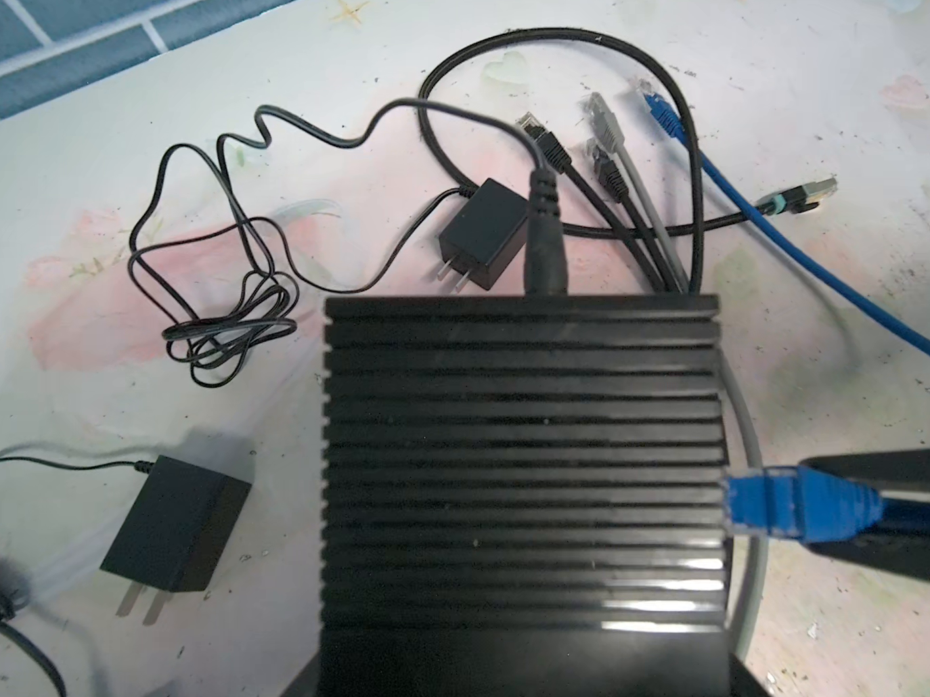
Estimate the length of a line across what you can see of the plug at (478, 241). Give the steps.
True size ≈ 5.5 cm
Opposite edges: (456, 271), (516, 193)
Size in pixels = sqrt((516 - 456)^2 + (271 - 193)^2) = 98 px
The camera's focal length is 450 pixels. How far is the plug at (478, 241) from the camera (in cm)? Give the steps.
Depth = focal length * true size / size in pixels = 450 * 5.5 / 98 = 25.3 cm
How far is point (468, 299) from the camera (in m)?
0.07
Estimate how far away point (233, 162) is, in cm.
30.2
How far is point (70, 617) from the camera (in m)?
0.21
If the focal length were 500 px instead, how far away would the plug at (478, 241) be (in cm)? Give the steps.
Depth = focal length * true size / size in pixels = 500 * 5.5 / 98 = 28.1 cm
